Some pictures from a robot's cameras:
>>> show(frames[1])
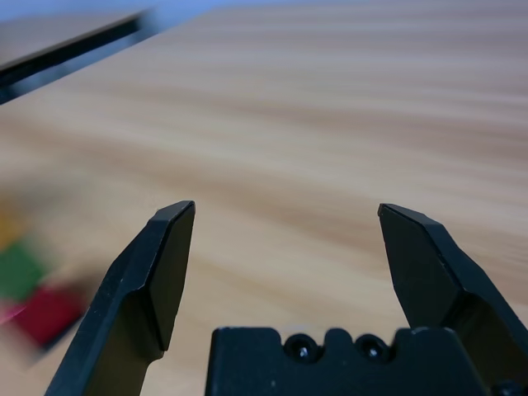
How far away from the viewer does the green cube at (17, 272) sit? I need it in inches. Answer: 8.2
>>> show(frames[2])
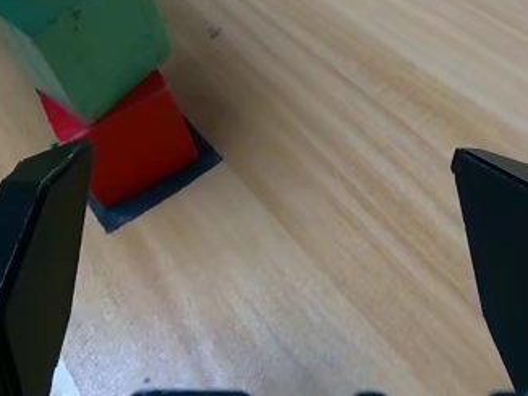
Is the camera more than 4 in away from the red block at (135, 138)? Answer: yes
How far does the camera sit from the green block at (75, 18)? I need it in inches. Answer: 6.7
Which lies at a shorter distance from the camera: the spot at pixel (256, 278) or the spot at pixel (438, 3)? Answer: spot at pixel (256, 278)
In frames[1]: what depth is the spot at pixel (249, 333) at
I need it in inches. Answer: 2.4
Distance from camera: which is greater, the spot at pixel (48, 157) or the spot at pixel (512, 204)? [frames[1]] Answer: spot at pixel (48, 157)
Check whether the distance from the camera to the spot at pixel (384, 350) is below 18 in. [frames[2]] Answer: yes
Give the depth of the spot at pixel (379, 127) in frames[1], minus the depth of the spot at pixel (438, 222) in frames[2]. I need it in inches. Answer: 7.1
